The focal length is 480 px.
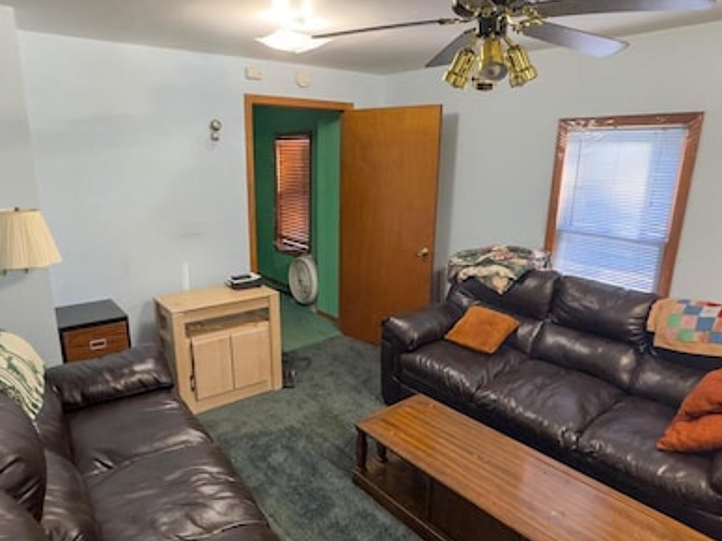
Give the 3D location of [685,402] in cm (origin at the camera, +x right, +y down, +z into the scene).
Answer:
(146, 60, 221)

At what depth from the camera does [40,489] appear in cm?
132

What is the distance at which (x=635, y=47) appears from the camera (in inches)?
121

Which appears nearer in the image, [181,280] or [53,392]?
[53,392]

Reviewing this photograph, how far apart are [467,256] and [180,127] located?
2.27 metres

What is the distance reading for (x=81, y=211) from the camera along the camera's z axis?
3.11m

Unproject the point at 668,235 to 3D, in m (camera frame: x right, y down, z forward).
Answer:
(1.90, -0.21, 3.08)

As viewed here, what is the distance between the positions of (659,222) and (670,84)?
81 cm

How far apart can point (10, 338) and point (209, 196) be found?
189 cm

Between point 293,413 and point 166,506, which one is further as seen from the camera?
point 293,413

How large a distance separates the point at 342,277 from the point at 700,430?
3.02 m

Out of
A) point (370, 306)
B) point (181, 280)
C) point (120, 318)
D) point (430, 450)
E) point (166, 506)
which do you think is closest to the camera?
point (166, 506)

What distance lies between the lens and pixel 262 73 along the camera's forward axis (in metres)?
3.76

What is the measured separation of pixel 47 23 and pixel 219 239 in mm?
1685

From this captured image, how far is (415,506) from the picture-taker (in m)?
2.16

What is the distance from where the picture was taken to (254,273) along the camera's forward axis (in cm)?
380

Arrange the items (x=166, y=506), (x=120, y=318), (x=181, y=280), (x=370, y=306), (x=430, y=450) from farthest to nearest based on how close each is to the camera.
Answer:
(x=370, y=306), (x=181, y=280), (x=120, y=318), (x=430, y=450), (x=166, y=506)

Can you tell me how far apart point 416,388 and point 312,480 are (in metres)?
0.90

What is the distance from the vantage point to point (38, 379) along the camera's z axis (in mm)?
1939

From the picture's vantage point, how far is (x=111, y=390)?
7.53 feet

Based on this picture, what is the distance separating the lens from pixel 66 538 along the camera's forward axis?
132cm

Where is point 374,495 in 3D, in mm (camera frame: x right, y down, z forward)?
(58, 1095, 2305)

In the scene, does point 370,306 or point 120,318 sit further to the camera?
point 370,306
